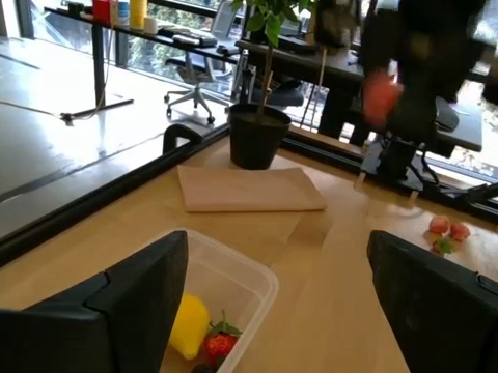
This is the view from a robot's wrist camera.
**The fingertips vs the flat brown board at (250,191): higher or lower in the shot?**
lower

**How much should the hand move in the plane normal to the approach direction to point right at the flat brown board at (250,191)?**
left: 8 mm; down: 134 mm

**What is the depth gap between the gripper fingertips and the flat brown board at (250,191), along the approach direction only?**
419 mm

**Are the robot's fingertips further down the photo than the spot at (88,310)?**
no

